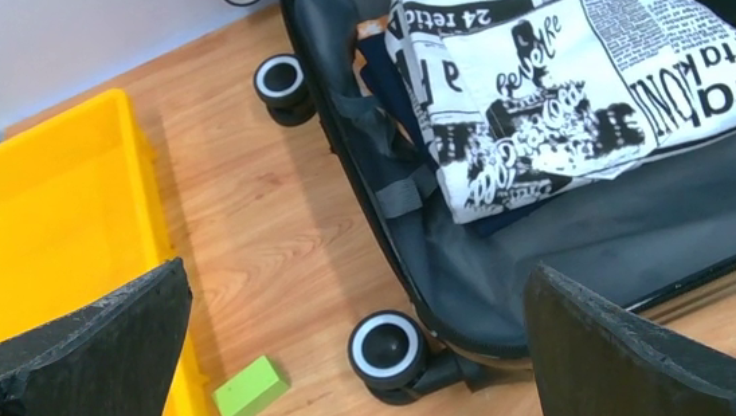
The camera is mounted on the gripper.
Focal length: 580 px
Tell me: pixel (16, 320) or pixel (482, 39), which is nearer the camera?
pixel (482, 39)

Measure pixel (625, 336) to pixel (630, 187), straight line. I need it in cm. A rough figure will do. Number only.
37

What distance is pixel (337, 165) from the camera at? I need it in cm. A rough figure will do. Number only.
54

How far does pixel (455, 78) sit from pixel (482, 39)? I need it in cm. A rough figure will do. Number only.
5

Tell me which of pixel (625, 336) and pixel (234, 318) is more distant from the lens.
pixel (234, 318)

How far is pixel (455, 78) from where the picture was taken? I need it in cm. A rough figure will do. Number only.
42

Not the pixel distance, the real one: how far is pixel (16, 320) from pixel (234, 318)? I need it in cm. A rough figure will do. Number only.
22

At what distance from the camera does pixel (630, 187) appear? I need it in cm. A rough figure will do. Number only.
43

